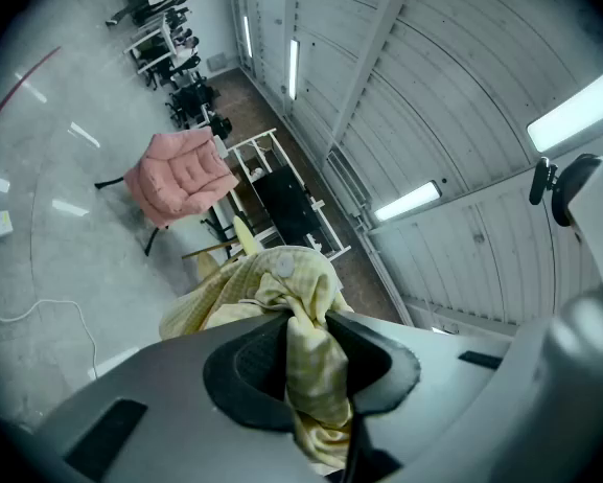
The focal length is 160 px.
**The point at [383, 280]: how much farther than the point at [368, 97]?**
Approx. 1.78 m

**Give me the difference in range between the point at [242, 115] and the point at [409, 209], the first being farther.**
Approx. 1.95 m

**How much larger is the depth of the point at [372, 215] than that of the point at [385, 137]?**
Approx. 1.28 m

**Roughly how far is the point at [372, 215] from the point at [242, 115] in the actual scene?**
Approx. 4.50 m

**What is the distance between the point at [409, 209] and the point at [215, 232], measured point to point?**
Approx. 2.96 m

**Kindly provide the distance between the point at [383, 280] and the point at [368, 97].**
Approx. 3.57 m

